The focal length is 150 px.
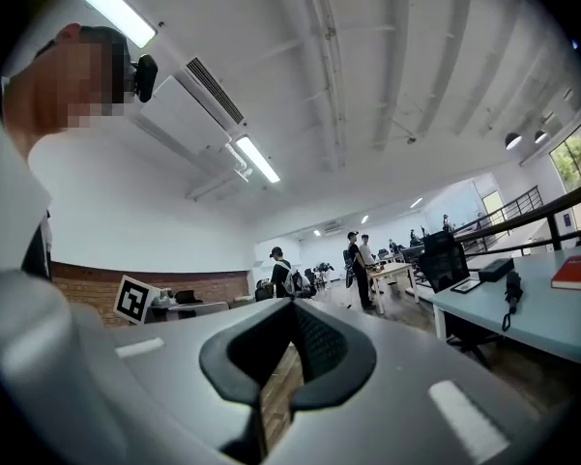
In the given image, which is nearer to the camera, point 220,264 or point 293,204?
point 220,264

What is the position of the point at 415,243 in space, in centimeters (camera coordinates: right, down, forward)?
(449.4, 42.5, 428.0)

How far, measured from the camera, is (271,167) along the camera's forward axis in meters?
2.324

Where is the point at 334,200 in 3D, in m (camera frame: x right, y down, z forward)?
(1.094, -0.783, 3.434)

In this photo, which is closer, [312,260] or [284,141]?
[284,141]

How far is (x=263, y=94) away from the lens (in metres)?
1.568

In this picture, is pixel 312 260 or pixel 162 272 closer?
pixel 162 272

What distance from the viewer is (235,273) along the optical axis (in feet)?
10.786

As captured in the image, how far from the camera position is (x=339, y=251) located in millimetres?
5681

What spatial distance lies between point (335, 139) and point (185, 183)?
3.085 metres

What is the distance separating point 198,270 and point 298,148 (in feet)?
9.945

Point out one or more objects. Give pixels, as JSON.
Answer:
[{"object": "umbrella", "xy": [510, 288]}]

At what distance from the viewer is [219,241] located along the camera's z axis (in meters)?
2.971

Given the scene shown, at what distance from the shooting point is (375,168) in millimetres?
3226

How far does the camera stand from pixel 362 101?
193.6 cm

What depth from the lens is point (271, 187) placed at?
12.048 ft

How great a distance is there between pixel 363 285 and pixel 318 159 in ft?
9.912

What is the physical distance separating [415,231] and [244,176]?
672.6 centimetres
